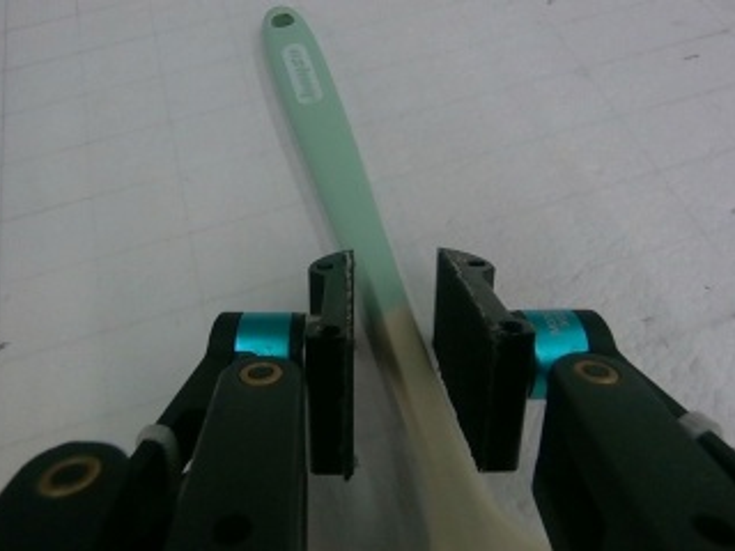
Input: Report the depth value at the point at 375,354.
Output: 106mm
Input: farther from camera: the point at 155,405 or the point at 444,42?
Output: the point at 444,42
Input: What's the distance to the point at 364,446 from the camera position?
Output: 101mm
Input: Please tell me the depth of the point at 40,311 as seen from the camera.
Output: 115mm
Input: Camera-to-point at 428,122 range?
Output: 138mm
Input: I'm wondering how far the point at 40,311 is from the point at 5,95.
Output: 78mm
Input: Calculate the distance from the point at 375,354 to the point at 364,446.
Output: 19mm
